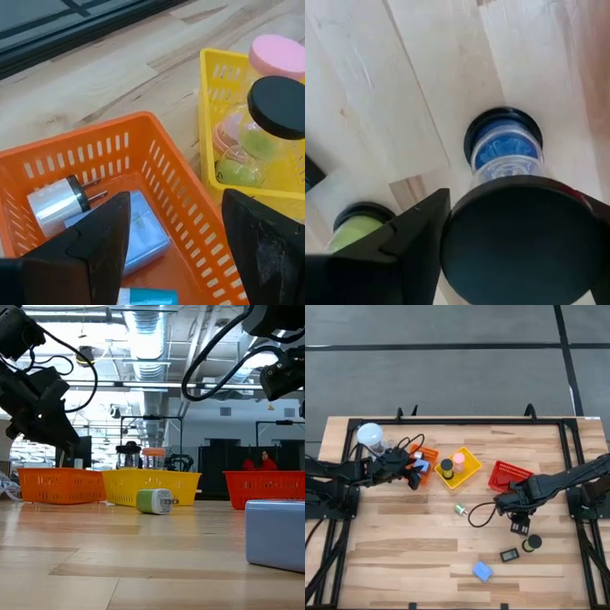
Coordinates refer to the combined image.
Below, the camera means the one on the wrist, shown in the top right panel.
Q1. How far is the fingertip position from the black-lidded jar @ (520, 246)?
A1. 3.7 centimeters.

